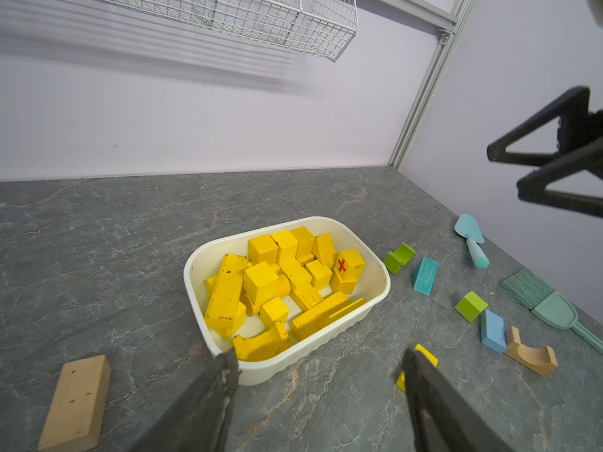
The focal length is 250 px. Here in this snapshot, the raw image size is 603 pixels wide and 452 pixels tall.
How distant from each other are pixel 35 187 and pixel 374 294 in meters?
0.551

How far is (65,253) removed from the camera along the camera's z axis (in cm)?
34.8

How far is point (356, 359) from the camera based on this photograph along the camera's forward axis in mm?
319

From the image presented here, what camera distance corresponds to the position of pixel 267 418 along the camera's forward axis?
0.256 meters

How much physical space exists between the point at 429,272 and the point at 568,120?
29.0 cm

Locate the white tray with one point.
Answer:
(325, 339)

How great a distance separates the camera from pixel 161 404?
24.8 cm

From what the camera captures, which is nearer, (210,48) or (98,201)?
(98,201)

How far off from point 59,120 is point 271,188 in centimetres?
37.1

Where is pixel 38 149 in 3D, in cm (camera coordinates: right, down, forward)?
(-43.5, -11.9, 44.3)

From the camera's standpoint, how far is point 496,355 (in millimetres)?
363

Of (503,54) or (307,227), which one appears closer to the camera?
(307,227)

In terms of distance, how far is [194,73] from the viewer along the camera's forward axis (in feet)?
1.610

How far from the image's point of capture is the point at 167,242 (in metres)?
0.398

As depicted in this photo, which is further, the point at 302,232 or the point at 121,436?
the point at 302,232

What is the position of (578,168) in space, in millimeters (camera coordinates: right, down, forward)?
(153, -30, 132)

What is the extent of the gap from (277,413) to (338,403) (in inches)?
2.64

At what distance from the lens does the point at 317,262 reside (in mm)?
383
